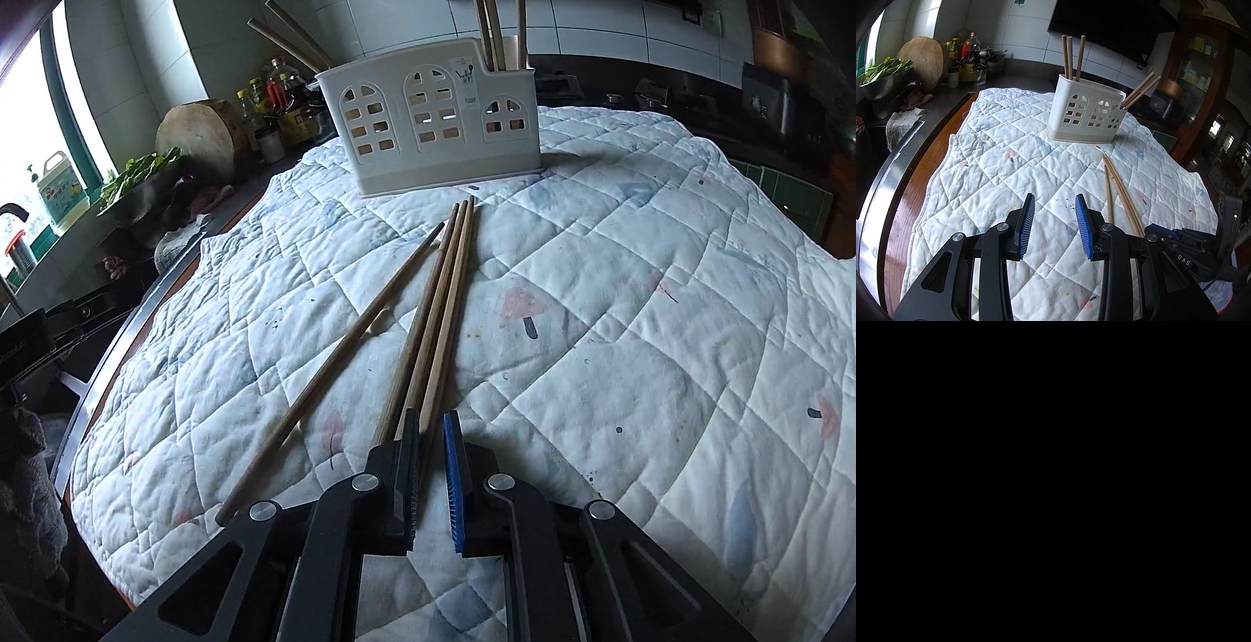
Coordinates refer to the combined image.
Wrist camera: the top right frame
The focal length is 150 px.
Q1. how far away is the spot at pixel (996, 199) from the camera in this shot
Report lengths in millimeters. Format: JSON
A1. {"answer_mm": 200}

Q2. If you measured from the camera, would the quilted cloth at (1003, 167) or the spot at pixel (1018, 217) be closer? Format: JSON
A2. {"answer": "spot at pixel (1018, 217)"}

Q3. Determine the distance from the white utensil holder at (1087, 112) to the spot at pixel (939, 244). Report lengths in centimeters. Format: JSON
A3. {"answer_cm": 35.3}

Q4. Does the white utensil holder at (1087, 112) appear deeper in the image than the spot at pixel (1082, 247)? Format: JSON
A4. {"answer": true}

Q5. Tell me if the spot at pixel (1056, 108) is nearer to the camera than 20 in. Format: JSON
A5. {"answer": true}

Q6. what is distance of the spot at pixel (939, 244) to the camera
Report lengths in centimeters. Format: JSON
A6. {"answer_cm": 12.2}

